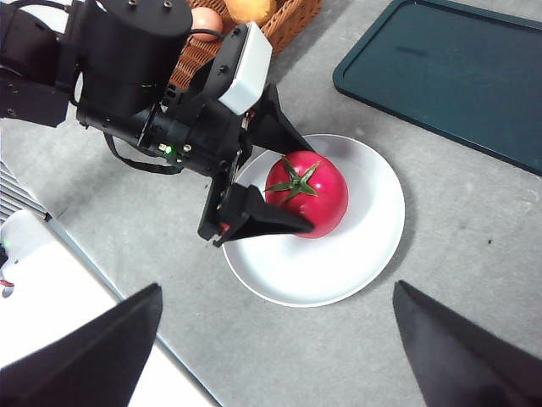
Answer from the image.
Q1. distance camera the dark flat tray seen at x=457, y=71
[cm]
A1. The camera is 41 cm from the dark flat tray seen at x=457, y=71.

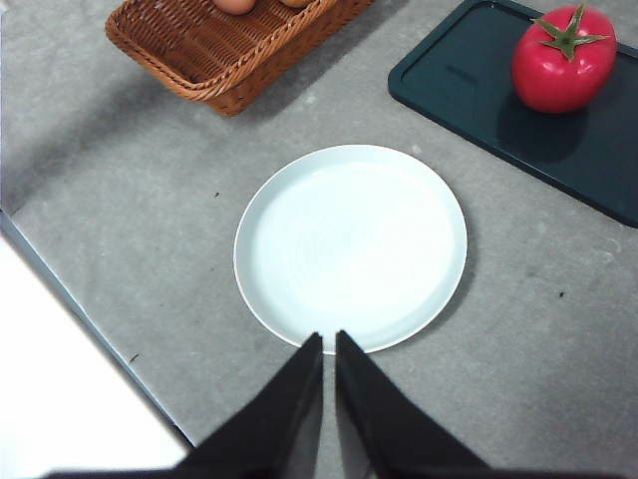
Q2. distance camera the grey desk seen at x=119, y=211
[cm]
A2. The camera is 43 cm from the grey desk seen at x=119, y=211.

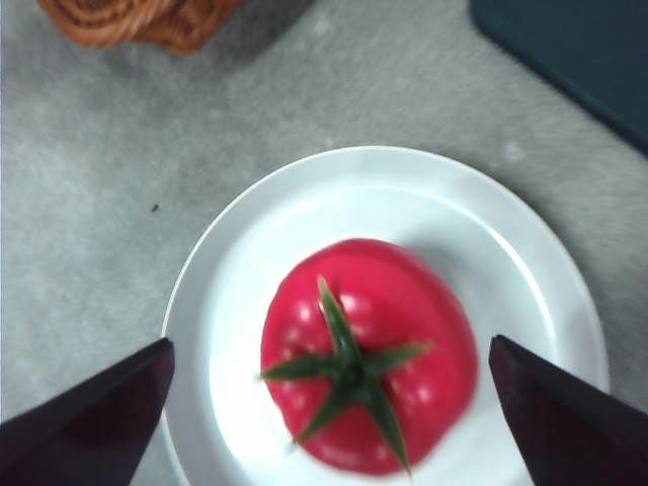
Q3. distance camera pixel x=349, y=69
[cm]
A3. The camera is 24 cm from pixel x=349, y=69.

